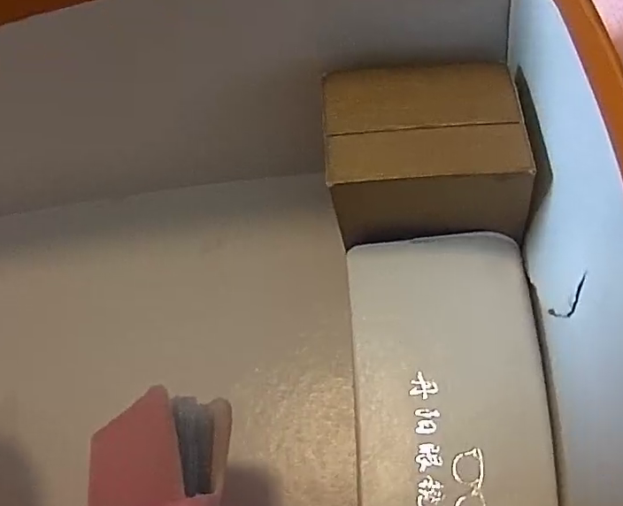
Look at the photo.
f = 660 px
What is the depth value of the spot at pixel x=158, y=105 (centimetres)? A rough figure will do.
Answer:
Maybe 22 centimetres.
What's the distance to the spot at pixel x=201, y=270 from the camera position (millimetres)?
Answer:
It's 243 millimetres away.
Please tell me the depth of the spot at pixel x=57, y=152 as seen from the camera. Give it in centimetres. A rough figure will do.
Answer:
I'd say 24 centimetres.
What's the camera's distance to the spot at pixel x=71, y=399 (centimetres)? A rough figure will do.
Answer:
The camera is 22 centimetres from the spot at pixel x=71, y=399.
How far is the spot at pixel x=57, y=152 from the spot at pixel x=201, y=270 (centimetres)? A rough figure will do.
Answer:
Around 7 centimetres.
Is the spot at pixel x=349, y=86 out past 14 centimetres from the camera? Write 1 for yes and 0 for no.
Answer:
1
